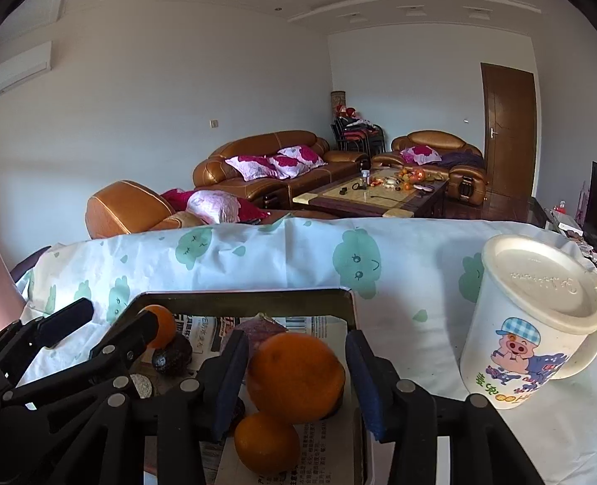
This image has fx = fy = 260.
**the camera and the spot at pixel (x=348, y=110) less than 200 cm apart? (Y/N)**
N

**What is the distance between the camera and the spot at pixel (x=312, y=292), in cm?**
19.7 cm

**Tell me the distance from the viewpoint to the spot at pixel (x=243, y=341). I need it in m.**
0.101 m

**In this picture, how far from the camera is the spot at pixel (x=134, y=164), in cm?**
201.3 cm

